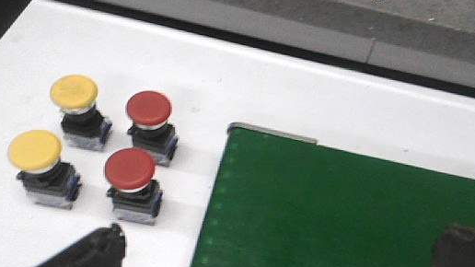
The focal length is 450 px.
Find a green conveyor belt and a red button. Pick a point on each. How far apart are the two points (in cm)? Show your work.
Green conveyor belt: pixel (316, 231), depth ≈ 35.3 cm
Red button: pixel (130, 168), depth ≈ 35.2 cm
Difference across the image ≈ 15.3 cm
Depth difference = 35.3 − 35.2 = 0.1 cm
Total distance = √(difference across the image² + depth difference²) = √(15.3² + 0.1²) = 15.3 cm
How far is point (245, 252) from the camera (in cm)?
33.4
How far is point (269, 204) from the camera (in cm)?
35.9
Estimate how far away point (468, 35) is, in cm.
48.1
